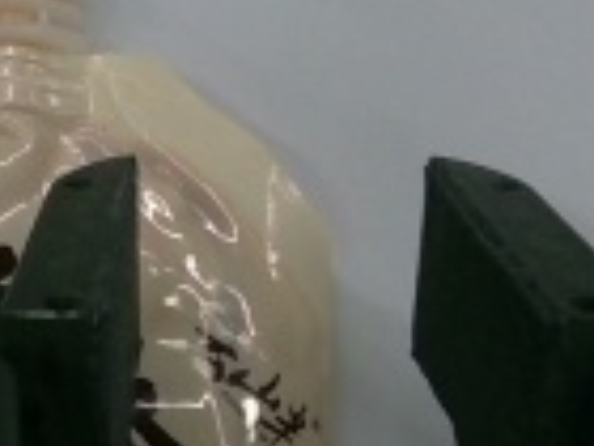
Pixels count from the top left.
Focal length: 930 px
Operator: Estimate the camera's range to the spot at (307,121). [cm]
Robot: 13.9 cm
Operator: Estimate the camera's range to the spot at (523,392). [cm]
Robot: 7.6 cm
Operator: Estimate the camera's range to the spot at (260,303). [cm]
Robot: 12.5 cm
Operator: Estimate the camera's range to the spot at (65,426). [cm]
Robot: 7.0 cm
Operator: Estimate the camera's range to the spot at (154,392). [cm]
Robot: 11.5 cm
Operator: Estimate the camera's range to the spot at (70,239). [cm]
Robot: 7.9 cm
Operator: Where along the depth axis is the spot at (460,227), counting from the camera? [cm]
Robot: 8.7 cm
